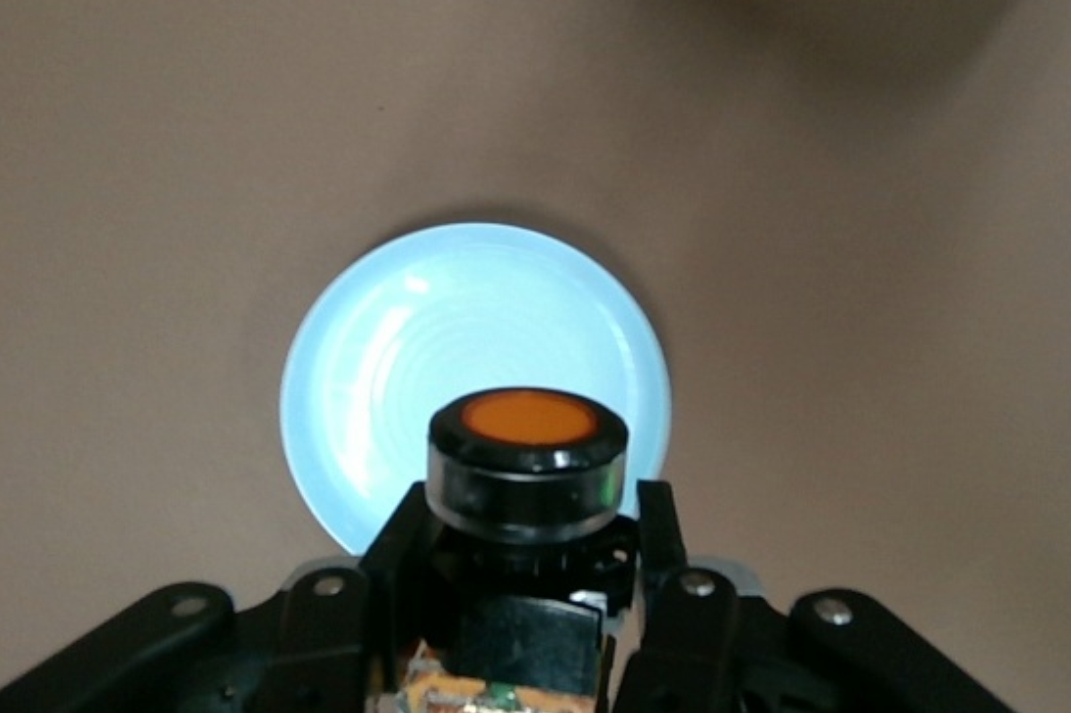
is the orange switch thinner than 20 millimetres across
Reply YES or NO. NO
